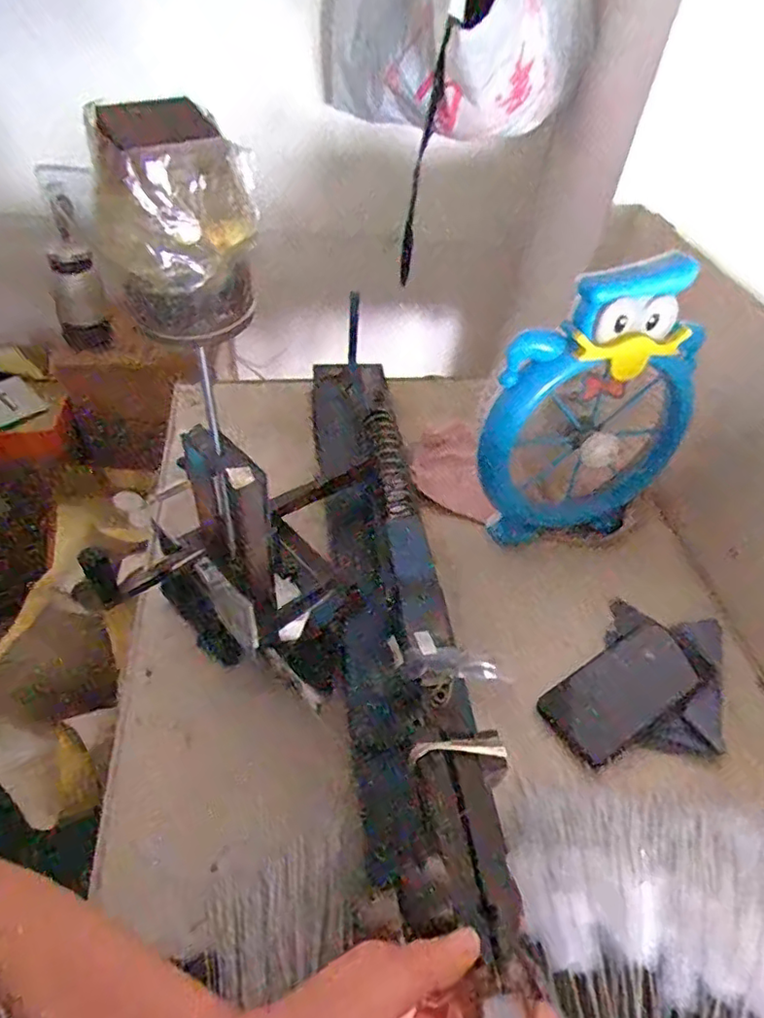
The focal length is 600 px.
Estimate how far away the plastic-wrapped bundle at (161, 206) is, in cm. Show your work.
Edge pixels: (165, 98), (194, 346)
True span ~ 10.7 cm
Apparent span = sqrt((194 - 165)**2 + (346 - 98)**2) = 250 px
Depth = focal length * true span / apparent span = 600 * 10.7 / 250 = 25.7 cm
